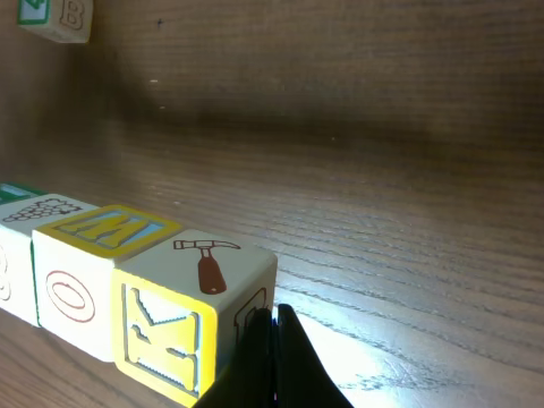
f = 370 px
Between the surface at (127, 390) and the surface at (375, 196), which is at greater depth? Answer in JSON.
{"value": "surface at (127, 390)"}

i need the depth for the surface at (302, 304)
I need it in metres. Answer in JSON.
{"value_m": 0.191}

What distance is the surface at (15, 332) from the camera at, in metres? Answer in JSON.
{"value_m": 0.277}

